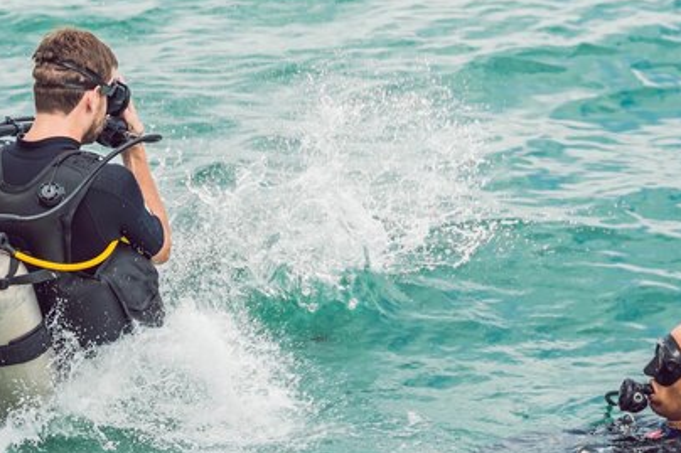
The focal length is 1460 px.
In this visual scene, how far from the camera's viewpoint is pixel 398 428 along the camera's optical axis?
278 inches

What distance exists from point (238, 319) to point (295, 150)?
2.68 m

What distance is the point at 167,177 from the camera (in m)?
10.2

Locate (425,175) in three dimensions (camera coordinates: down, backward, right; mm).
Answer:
(-352, -10189, 592)

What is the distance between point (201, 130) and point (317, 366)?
369cm

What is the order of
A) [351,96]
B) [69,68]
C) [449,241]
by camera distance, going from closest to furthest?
1. [69,68]
2. [449,241]
3. [351,96]

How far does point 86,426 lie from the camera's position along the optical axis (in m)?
6.56

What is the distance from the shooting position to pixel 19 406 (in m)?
6.19

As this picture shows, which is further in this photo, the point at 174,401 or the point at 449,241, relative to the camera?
the point at 449,241

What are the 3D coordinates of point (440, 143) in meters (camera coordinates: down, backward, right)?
(-0.61, -10.83, 0.74)

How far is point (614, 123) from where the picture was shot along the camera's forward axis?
1120cm

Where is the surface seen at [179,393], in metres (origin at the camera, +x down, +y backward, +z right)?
(0.79, -6.93, -0.76)

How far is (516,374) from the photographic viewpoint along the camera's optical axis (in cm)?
780

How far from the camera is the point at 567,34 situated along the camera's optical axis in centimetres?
1280

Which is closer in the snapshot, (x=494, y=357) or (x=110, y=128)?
(x=110, y=128)

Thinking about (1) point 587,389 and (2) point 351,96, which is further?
(2) point 351,96

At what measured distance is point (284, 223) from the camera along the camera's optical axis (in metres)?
9.08

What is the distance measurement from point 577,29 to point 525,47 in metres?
0.68

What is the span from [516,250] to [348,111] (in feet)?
8.72

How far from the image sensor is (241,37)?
13104mm

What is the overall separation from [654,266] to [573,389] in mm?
1732

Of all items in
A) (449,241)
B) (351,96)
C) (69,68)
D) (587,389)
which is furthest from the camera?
(351,96)

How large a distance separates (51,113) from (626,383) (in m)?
2.66
